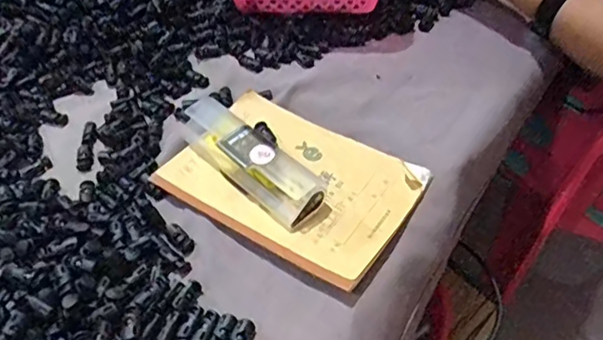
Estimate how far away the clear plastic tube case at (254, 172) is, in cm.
47.4
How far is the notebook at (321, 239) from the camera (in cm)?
47.7
